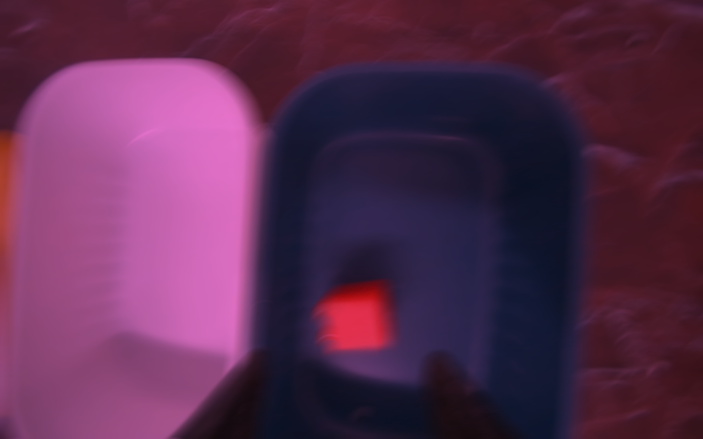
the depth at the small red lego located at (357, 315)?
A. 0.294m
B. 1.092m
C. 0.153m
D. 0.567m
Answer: C
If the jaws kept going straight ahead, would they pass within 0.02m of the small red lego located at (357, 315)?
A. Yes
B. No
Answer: B
